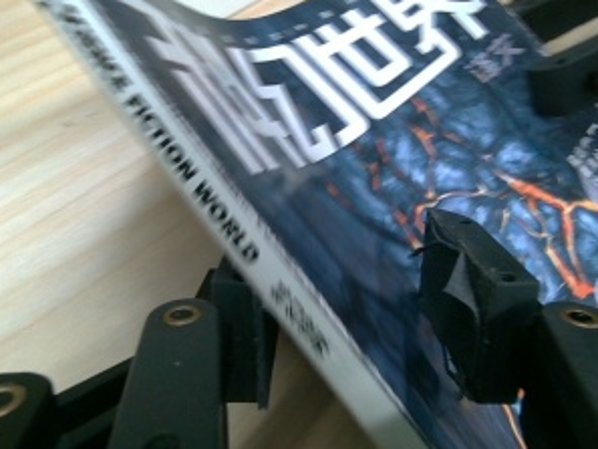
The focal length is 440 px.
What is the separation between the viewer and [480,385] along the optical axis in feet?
0.248

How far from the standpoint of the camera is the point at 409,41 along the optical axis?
0.162m

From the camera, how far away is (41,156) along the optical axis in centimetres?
12.1

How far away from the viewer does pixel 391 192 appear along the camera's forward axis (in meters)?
0.137

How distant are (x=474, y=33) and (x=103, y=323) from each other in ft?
0.545

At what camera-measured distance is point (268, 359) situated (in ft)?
0.267

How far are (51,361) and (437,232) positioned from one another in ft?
0.305

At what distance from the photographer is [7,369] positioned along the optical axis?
10.1 centimetres

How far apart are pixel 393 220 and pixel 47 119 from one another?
4.12 inches

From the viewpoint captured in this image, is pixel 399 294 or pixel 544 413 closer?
pixel 544 413

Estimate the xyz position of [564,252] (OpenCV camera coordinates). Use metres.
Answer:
(0.089, 0.009, 0.143)

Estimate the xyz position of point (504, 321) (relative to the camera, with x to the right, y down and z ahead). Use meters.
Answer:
(0.034, 0.016, 0.071)

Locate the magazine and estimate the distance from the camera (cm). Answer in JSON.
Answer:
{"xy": [313, 113], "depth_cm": 14.1}

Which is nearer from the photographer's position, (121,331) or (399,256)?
(121,331)

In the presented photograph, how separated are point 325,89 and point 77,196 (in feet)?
0.270

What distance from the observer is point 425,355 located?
0.098 m

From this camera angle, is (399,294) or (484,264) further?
(399,294)

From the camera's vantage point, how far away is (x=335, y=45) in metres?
0.155
